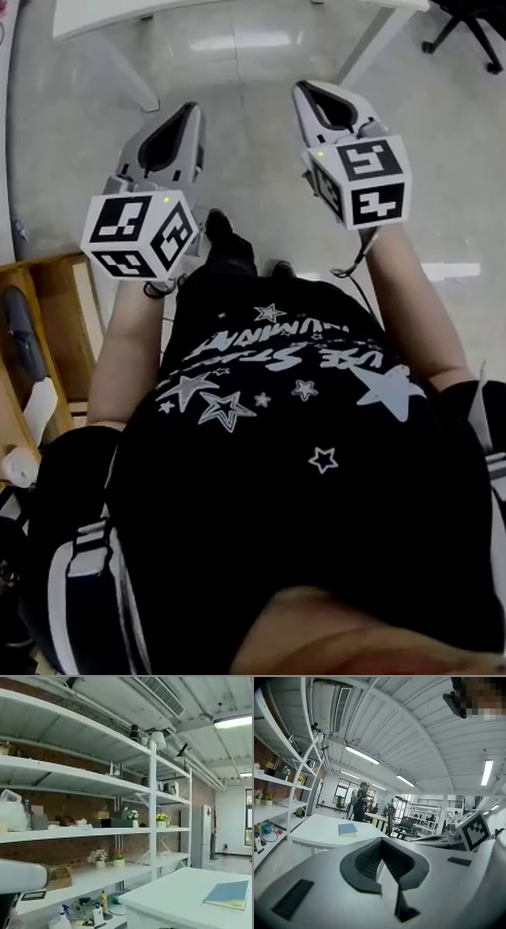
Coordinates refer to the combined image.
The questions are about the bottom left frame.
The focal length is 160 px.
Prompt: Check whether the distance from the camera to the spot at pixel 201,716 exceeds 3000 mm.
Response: Nope.

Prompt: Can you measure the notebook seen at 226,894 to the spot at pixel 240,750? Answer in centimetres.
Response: Approx. 391 cm.

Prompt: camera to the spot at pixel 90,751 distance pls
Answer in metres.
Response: Approx. 1.85 m.

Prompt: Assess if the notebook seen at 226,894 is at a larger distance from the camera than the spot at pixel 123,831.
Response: Nope.

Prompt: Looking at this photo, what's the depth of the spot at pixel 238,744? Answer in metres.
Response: Approx. 3.02 m.

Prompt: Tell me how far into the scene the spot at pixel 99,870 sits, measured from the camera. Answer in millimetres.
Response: Approx. 1571 mm.

